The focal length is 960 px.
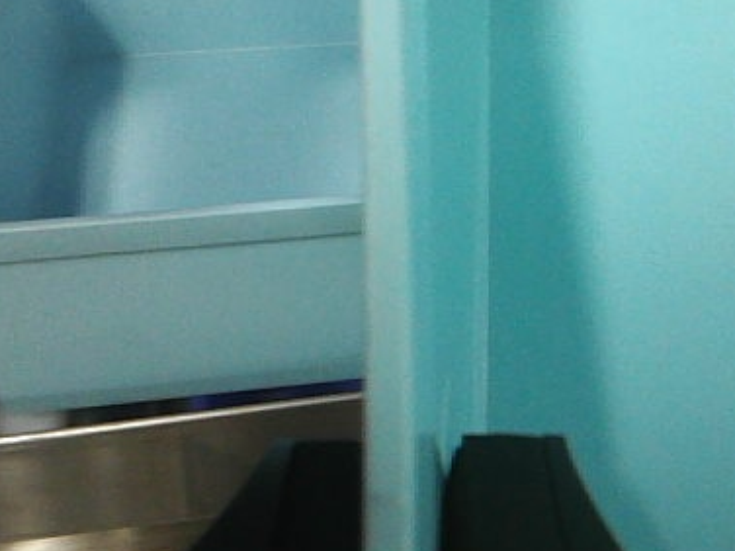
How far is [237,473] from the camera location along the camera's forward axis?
39.1 cm

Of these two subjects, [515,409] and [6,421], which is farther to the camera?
[6,421]

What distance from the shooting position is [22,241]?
32.2cm

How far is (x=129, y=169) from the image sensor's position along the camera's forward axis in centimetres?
49.2

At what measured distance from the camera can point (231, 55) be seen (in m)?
0.529

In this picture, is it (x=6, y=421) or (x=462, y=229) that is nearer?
(x=462, y=229)

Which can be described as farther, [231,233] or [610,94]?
[231,233]

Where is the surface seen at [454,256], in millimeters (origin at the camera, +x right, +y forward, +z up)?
(15, 165, 3)

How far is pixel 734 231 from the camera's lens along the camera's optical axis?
0.629ft

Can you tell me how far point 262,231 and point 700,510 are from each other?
19.1cm

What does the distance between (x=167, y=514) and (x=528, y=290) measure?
0.261 m

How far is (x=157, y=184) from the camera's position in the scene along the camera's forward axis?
1.589 feet

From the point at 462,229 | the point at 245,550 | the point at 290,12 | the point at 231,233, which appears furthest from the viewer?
the point at 290,12

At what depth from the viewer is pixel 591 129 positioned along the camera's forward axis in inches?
7.79

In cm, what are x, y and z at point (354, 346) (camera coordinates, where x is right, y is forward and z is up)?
(-0.5, 39.7, -2.9)

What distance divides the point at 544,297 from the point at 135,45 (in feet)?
1.306

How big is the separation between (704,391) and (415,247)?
9.5cm

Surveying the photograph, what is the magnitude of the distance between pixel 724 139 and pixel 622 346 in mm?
50

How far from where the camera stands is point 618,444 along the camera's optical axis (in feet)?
0.580

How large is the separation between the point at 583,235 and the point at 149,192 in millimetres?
329

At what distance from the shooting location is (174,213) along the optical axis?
32.5cm

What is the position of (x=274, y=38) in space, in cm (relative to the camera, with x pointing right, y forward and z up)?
(-5.1, 52.4, 13.0)

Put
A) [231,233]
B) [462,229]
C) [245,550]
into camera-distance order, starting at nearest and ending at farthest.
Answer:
1. [245,550]
2. [462,229]
3. [231,233]
